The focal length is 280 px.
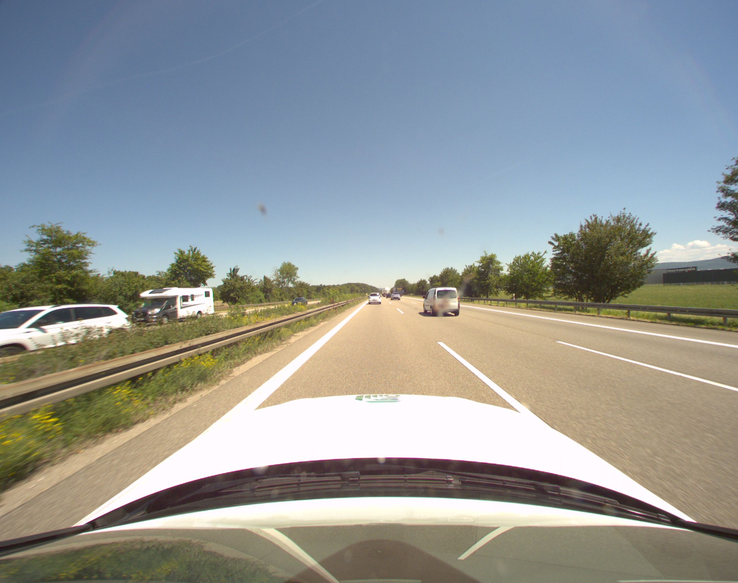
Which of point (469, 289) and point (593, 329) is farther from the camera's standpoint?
point (469, 289)

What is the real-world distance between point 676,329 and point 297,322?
14.8 meters

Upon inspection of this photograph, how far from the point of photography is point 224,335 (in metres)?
5.91

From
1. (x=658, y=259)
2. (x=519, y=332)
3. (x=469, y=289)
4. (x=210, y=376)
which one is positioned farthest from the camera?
(x=469, y=289)

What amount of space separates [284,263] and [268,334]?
231 ft

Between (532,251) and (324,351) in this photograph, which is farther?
(532,251)

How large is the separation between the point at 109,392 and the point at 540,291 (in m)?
39.6

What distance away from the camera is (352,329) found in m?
11.5

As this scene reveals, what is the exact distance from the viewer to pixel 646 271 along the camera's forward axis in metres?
18.9

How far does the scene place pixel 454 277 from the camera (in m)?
64.2

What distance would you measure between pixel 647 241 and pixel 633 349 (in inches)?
736

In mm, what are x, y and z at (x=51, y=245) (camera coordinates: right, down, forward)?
(-26167, -3573, 22379)

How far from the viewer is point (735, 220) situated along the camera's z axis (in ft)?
40.3

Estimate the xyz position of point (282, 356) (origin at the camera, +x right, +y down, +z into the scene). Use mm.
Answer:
(-2240, 1597, 6728)

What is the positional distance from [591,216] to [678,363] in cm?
1926

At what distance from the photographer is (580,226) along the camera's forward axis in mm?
23153

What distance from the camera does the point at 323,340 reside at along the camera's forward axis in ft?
29.8

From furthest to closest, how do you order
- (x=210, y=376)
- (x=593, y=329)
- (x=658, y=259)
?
1. (x=658, y=259)
2. (x=593, y=329)
3. (x=210, y=376)

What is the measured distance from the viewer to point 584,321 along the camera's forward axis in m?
13.4

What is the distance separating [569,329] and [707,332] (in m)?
4.23

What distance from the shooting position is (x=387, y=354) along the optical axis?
269 inches

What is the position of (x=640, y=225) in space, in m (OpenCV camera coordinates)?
(18.99, -4.58, 19.71)

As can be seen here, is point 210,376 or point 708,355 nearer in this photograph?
point 210,376
